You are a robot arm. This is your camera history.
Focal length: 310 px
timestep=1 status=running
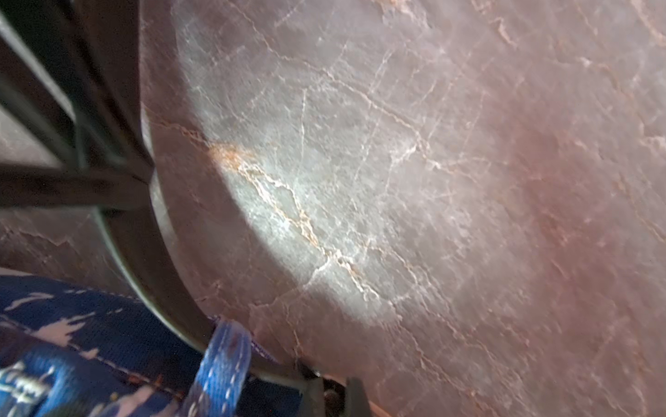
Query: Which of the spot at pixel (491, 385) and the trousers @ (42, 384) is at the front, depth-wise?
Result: The trousers @ (42, 384).
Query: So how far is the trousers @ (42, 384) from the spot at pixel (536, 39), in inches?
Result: 8.8 inches.
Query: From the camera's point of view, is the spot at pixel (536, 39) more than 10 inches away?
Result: Nope.
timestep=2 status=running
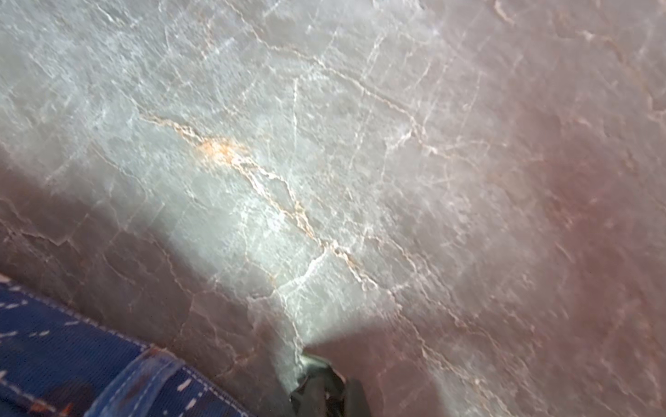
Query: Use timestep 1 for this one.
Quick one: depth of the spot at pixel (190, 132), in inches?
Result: 5.4 inches.
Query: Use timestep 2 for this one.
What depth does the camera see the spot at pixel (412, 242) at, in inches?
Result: 5.4 inches.
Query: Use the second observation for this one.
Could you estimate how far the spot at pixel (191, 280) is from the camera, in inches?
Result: 5.2 inches.
